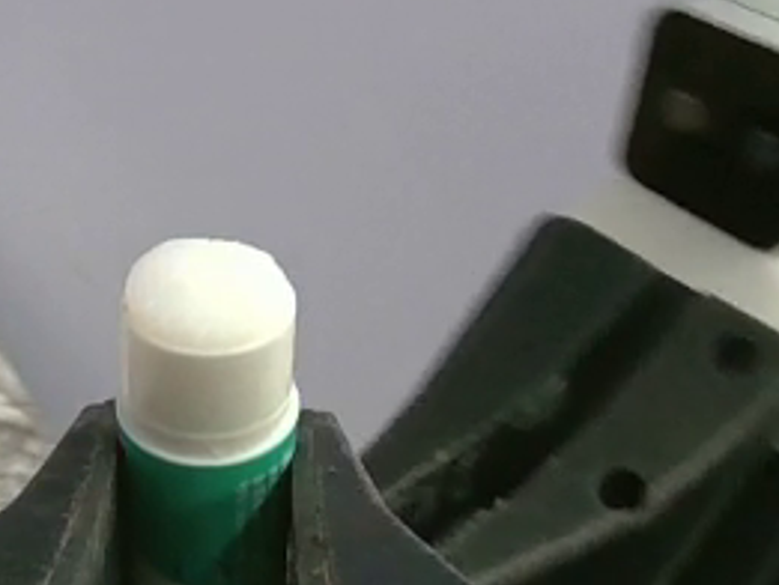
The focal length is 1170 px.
**Question:** Please report the distance between the lens and the green glue stick. A rough figure will do. Tell me briefly.
**Answer:** 12cm, roughly.

**Question:** So how far away from us is the small pale cap near x=210, y=305 in this picture? A rough figure will do. Tell me briefly.
**Answer:** Estimated at 11cm.

**Question:** teleop here, will the small pale cap near x=210, y=305 fit between the pads at 0.7cm open? True or false?
**Answer:** False

